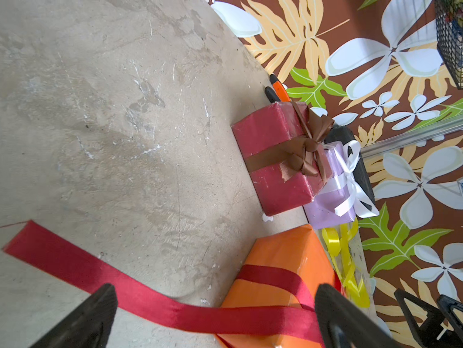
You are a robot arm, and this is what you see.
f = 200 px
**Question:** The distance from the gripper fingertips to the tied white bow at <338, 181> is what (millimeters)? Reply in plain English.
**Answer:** 350 mm in a straight line.

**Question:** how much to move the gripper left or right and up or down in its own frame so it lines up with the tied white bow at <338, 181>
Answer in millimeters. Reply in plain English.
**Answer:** Move the gripper 216 mm to the right and 79 mm down.

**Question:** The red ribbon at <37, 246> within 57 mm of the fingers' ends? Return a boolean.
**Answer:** False

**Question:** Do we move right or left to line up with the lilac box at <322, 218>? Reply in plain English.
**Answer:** Confirmed: right.

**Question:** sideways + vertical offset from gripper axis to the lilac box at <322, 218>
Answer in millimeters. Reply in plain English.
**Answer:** To line the gripper up with the lilac box at <322, 218> in its own frame, it should move 199 mm to the right and 150 mm down.

